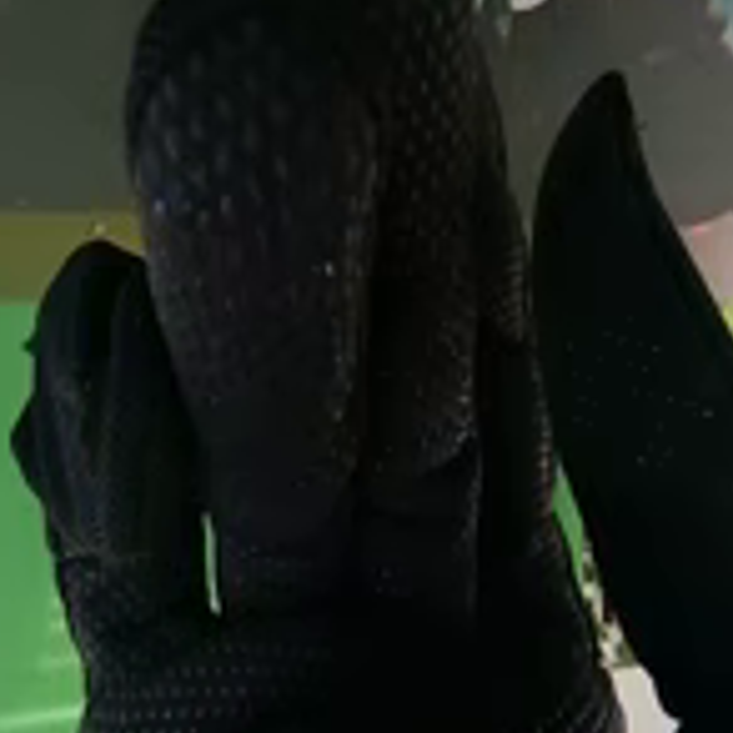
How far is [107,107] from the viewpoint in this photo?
18.6 centimetres

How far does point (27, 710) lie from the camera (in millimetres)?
1071

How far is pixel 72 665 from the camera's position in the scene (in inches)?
43.24

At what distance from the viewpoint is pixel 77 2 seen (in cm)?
14.4

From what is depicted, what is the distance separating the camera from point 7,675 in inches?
41.84
